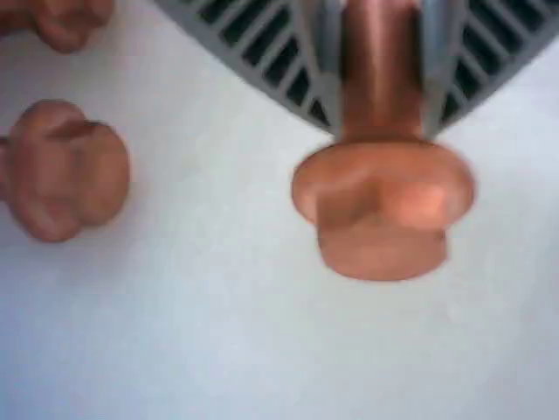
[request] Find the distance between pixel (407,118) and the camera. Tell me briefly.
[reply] 8.0cm or so.
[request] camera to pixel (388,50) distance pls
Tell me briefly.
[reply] Maybe 7.8cm.
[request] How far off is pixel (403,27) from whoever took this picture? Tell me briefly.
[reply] About 7.8cm from the camera.
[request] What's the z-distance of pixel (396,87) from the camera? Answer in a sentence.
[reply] I'd say 7.9cm.
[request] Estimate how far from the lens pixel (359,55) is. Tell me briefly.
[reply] Approximately 8.0cm.
